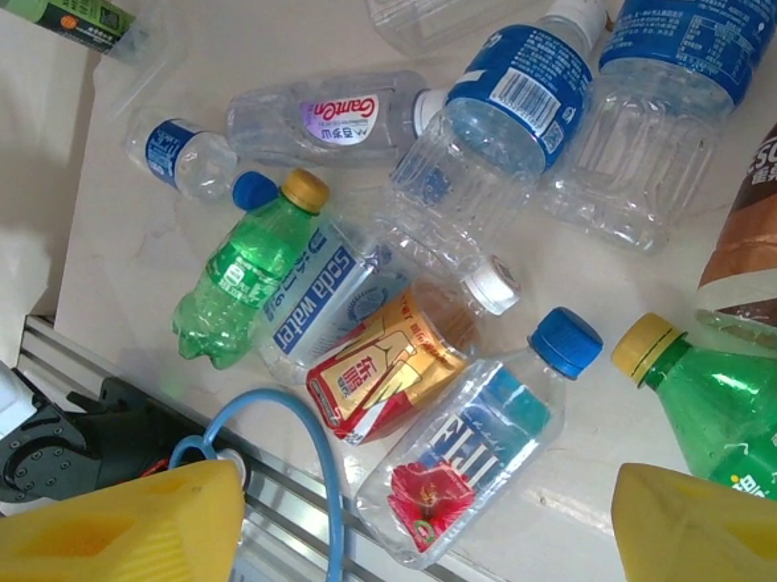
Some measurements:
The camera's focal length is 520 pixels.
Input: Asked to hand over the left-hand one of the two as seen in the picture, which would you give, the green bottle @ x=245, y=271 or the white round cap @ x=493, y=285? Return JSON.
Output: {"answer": "the green bottle"}
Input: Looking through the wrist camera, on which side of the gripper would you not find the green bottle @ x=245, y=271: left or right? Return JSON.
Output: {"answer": "right"}
